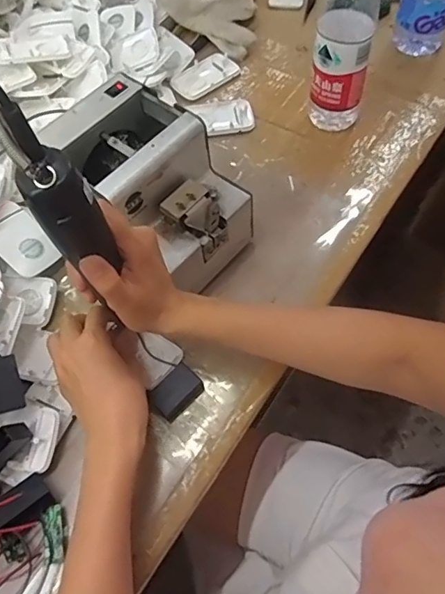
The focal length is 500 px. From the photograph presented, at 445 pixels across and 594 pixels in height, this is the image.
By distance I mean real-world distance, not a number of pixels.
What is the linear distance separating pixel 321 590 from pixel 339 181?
1.469 feet

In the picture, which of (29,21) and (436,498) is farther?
(29,21)

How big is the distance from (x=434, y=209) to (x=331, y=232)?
0.822m

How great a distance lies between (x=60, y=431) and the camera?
0.468m

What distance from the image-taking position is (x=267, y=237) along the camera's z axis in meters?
0.583

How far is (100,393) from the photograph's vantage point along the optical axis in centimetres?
41.6

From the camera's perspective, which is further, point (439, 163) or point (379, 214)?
point (439, 163)

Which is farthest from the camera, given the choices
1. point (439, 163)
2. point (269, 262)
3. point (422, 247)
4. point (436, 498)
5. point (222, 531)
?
point (439, 163)

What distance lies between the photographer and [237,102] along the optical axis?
0.682m

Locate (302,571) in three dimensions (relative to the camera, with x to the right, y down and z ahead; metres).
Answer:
(0.081, 0.278, 0.509)

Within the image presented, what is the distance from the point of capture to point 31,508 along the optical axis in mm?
436

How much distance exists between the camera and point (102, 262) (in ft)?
1.174

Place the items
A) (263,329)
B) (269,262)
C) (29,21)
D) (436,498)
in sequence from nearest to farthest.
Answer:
(436,498) < (263,329) < (269,262) < (29,21)

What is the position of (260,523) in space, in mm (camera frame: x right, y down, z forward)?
(46, 278, 617)

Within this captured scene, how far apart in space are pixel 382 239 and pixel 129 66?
596 mm

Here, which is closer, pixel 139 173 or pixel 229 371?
pixel 139 173

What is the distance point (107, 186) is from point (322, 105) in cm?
32.7

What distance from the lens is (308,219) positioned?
23.26 inches

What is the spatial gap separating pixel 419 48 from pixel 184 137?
451 millimetres

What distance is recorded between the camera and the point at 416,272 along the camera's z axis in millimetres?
1022

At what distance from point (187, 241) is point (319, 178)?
221 millimetres

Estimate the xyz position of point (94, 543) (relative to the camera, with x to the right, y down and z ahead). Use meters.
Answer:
(-0.095, 0.183, 0.371)

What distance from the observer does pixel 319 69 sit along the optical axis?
0.583 metres
